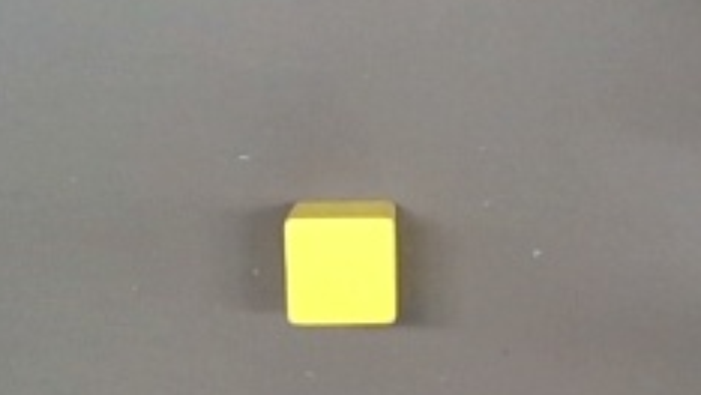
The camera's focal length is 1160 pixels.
What's the camera's distance to the yellow block?
[a] 52.1 cm
[b] 102.8 cm
[a] 52.1 cm
The yellow block: how wide?
[a] 10.0 cm
[b] 5.2 cm
[b] 5.2 cm
